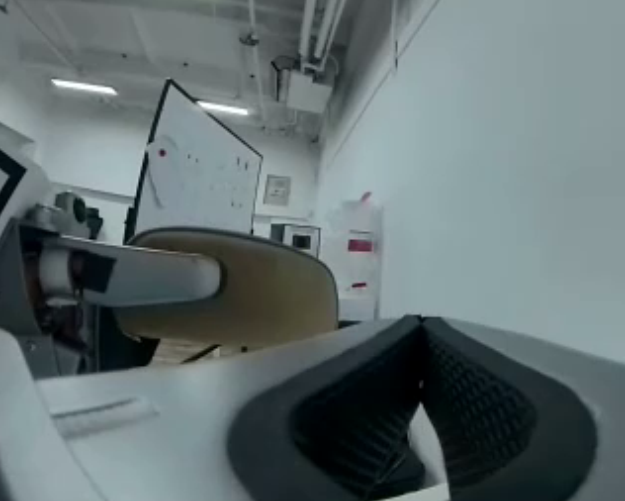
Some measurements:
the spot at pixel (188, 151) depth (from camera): 56.1 inches
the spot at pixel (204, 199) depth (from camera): 64.0 inches
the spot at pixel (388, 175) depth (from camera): 53.8 inches
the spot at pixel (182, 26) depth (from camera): 113.3 inches
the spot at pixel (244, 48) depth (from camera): 123.7 inches
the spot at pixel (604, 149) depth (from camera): 11.5 inches
